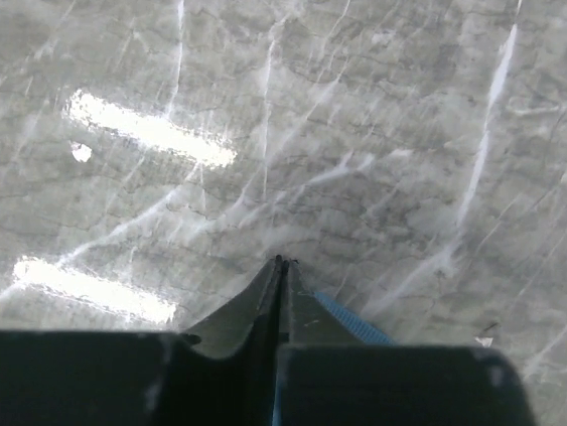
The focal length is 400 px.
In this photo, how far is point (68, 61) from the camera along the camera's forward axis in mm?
142

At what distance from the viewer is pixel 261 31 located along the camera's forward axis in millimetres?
146

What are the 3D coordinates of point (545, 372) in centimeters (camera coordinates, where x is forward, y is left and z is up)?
(16.7, -11.6, -7.0)

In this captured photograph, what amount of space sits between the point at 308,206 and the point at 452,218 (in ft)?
0.20

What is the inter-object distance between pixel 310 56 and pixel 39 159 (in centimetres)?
10.5

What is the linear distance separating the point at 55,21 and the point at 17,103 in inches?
1.24

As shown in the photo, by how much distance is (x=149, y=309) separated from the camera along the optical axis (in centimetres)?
15.0

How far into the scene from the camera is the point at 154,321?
0.15 m

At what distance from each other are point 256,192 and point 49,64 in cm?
8.5

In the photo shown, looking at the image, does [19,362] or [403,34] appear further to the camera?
[403,34]

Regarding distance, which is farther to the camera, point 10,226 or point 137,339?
point 10,226

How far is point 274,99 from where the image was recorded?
0.15 meters

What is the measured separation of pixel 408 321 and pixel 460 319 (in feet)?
0.08

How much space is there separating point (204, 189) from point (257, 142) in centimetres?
2.6

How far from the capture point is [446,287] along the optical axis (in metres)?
0.16

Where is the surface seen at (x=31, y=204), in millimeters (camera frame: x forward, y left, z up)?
(144, 91, 3)

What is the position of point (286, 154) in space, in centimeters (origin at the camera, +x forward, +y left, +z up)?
(15.0, -0.1, 2.2)

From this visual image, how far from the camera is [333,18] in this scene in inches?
5.83

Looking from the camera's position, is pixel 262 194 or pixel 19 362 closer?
pixel 19 362

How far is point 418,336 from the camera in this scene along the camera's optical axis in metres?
0.16

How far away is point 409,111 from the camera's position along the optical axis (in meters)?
0.15
